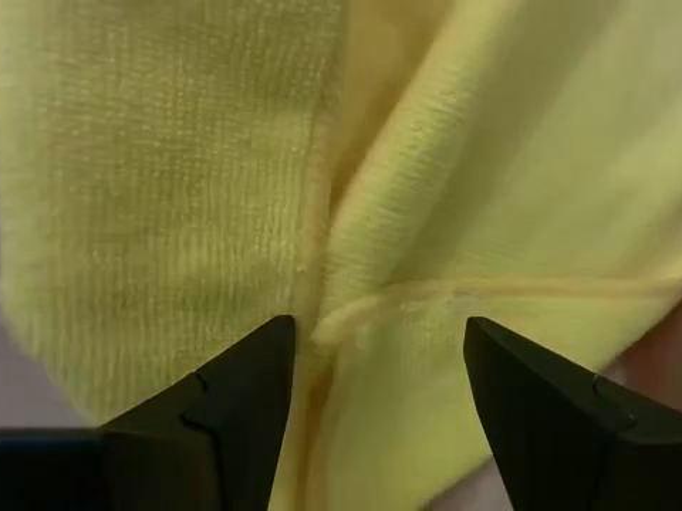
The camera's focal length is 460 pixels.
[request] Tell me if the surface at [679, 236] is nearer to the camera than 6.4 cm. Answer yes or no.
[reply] no
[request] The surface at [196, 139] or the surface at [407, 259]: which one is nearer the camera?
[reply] Between the surface at [196, 139] and the surface at [407, 259], the one closer to the camera is the surface at [196, 139].
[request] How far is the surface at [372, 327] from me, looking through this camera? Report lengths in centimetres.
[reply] Along the camera's viewing axis, the surface at [372, 327] is 12.6 cm out.
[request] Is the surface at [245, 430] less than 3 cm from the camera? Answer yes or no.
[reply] no
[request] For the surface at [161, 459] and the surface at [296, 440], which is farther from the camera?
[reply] Comparing how far the surface at [161, 459] and the surface at [296, 440] are from the camera, the farther is the surface at [296, 440].
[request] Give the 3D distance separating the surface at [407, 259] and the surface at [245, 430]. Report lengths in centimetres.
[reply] Measured point to point, the surface at [407, 259] and the surface at [245, 430] are 7.1 cm apart.
